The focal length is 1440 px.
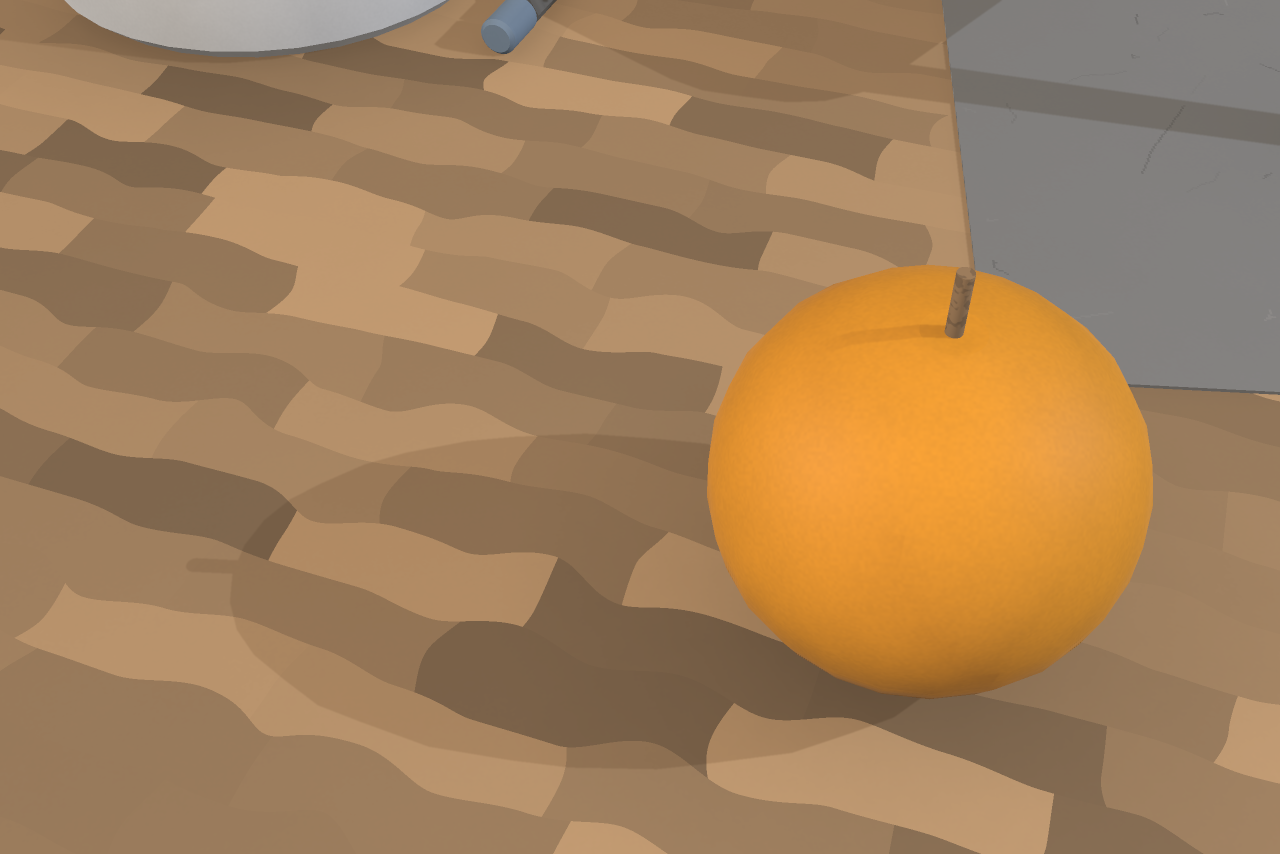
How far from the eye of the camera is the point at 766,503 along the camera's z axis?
0.629ft

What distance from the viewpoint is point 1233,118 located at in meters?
0.324

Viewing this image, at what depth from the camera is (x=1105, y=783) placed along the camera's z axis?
20.9 cm

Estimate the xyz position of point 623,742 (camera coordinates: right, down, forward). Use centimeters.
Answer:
(-0.2, 4.7, 21.4)

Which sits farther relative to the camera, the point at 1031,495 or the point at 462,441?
the point at 462,441

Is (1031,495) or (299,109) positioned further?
(299,109)

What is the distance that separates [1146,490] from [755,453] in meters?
0.053

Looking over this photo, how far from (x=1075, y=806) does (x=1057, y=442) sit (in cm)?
5.9

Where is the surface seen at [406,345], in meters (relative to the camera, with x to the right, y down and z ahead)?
(-0.045, -0.016, 0.275)

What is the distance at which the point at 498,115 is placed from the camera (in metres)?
0.328

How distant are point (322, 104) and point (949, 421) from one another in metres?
0.201

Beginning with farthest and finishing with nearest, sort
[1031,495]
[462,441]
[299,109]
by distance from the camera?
[299,109] → [462,441] → [1031,495]

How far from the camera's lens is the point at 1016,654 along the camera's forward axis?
0.624 ft

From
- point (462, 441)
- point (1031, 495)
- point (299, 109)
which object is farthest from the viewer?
point (299, 109)

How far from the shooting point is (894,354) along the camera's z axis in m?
0.188

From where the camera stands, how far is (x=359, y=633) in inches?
8.99

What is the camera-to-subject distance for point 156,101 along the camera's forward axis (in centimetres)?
33.2

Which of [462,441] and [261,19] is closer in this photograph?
[462,441]

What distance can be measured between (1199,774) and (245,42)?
0.848ft

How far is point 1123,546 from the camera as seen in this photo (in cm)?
19.0

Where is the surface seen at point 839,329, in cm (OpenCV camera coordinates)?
(2.7, -1.3, 19.4)

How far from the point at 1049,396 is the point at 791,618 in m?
0.045
